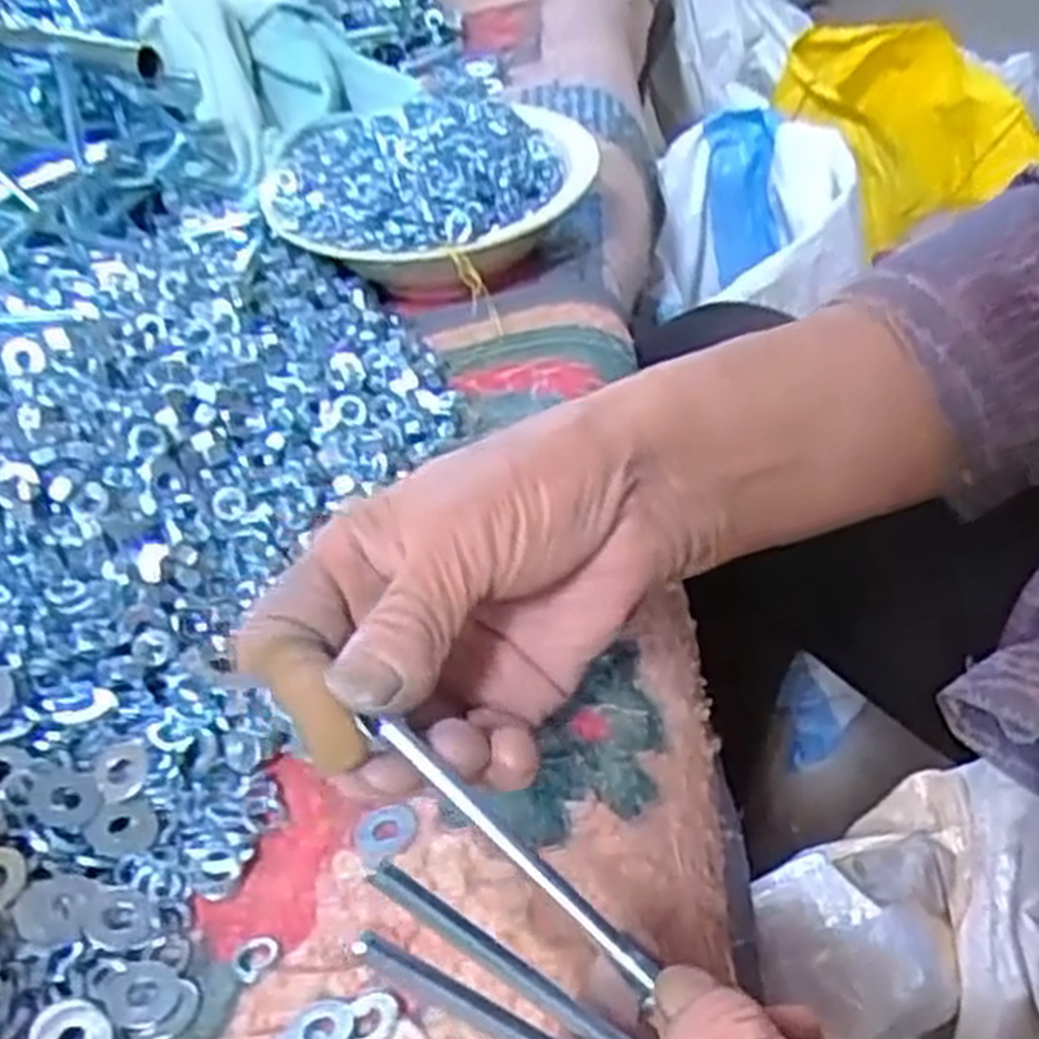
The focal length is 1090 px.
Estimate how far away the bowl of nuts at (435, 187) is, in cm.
57.2
